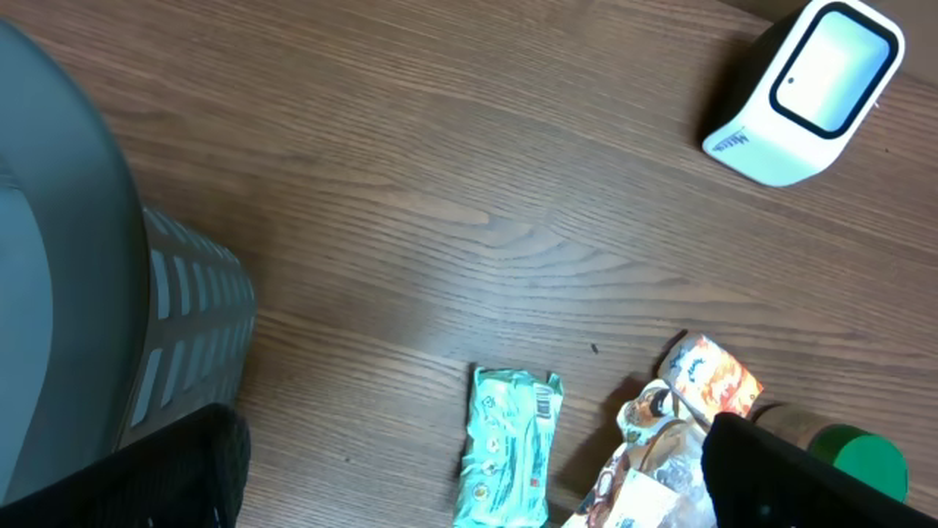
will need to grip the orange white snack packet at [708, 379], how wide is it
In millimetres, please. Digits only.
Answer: 56
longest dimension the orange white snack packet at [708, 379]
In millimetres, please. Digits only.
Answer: 80
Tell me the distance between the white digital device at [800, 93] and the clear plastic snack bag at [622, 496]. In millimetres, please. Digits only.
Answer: 337
